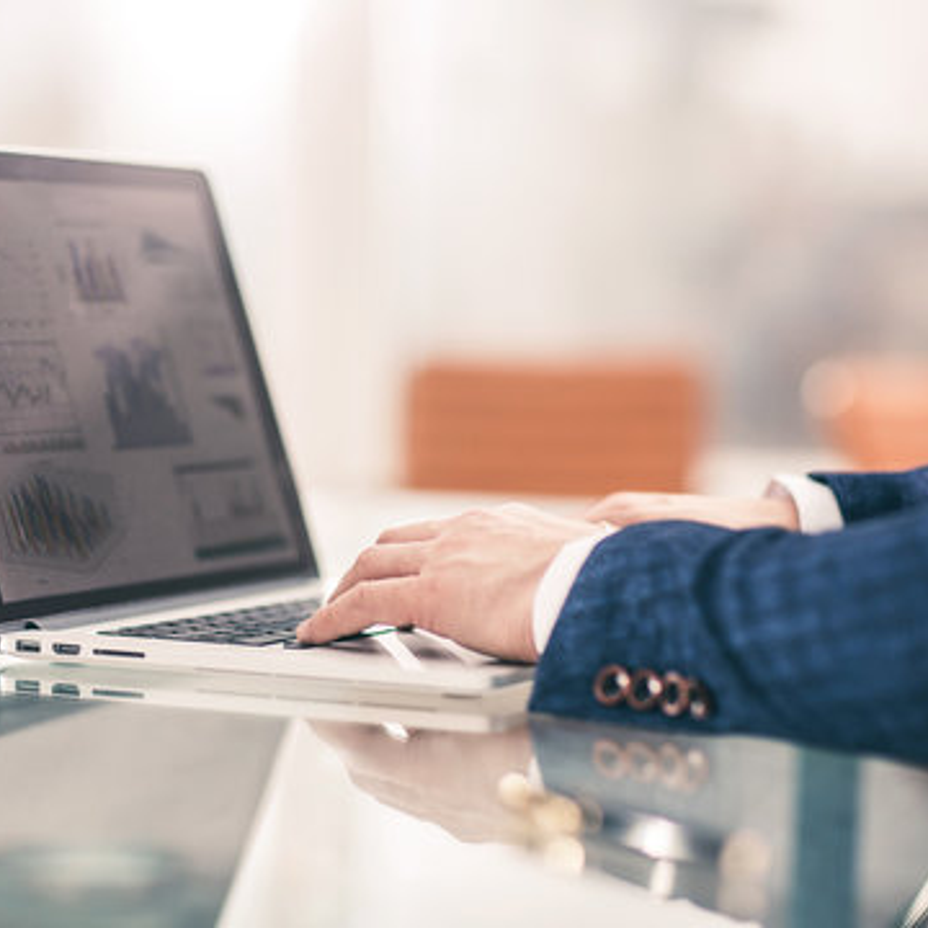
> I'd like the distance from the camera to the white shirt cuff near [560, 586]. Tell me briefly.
Roughly 102.3 centimeters from the viewpoint.
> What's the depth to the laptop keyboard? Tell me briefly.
Estimated at 115.8 centimeters.
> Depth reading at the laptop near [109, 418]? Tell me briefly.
About 125.2 centimeters.
